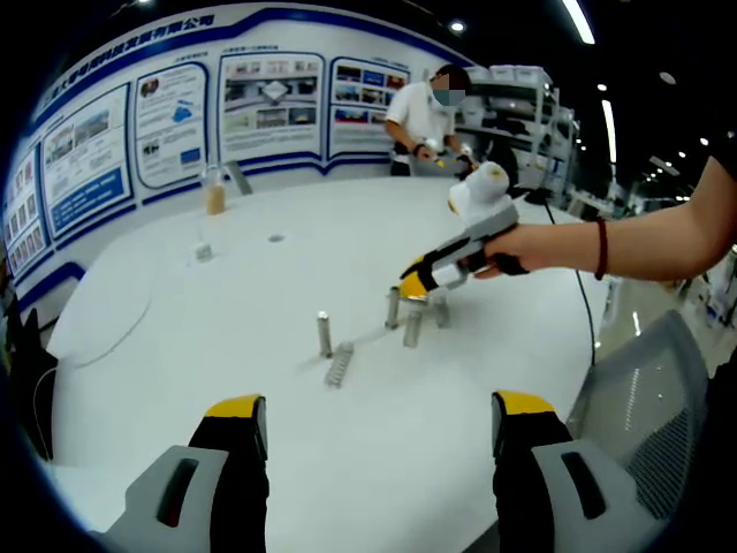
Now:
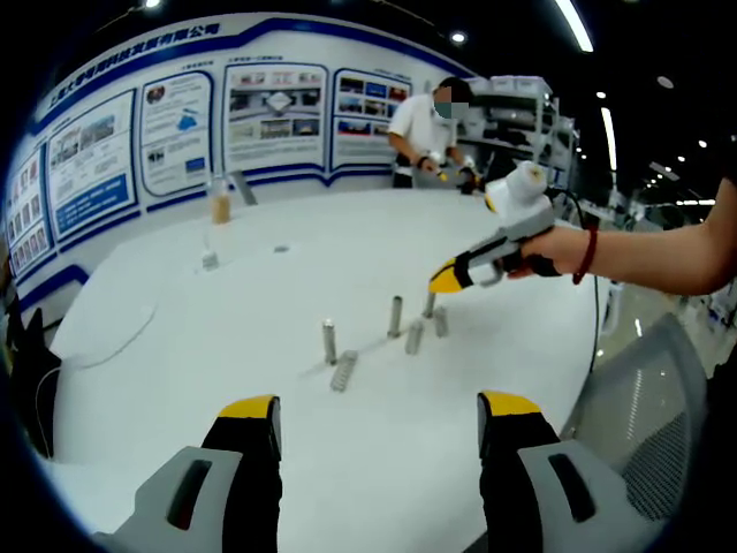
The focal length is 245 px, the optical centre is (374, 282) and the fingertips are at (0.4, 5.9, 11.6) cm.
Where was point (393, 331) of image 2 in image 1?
[391, 321]
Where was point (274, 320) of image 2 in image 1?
[268, 313]
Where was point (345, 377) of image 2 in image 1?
[342, 371]
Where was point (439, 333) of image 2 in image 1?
[440, 324]
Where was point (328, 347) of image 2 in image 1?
[323, 340]
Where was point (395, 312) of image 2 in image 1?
[393, 303]
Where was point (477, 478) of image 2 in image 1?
[490, 476]
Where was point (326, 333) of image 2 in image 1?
[321, 326]
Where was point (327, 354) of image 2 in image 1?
[322, 347]
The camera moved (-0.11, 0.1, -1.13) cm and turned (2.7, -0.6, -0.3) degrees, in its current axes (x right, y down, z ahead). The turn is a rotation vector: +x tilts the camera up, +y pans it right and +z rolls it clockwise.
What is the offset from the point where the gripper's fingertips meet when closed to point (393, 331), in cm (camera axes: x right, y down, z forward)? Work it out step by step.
Match in image 1: (391, 321)
Lens distortion: small
With the camera's turn undone = (391, 321) rotated by (-2.7, 0.6, 0.3) degrees = (394, 333)
Parallax in y = 333 - 331 = 2 px, too small to triangulate
Estimated depth ≈ 30.8 cm
Right of the camera = (x - centre x) × depth / focal length = (393 - 374) × 30.8 / 245 = 2.4 cm
Down from the camera = (y - centre y) × depth / focal length = (331 - 282) × 30.8 / 245 = 6.2 cm
Offset = (right, down, depth) - fingertips = (2.4, 6.2, 30.8) - (0.4, 5.9, 11.6) = (2.0, 0.3, 19.2) cm
Between the fingers? no
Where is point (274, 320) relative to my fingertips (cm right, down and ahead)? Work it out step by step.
Match in image 1: (268, 313)
Lens distortion: small
With the camera's turn undone = (268, 313) rotated by (-2.7, 0.6, 0.3) degrees = (270, 324)
Parallax in x = 270 - 274 = -4 px, too small to triangulate
Estimated depth ≈ 32.6 cm
Right of the camera ≈ -14.3 cm
Down from the camera ≈ 5.5 cm
Offset = (right, down, depth) - fingertips = (-14.3, 5.5, 32.6) - (0.4, 5.9, 11.6) = (-14.7, -0.4, 21.0) cm
Between the fingers? no
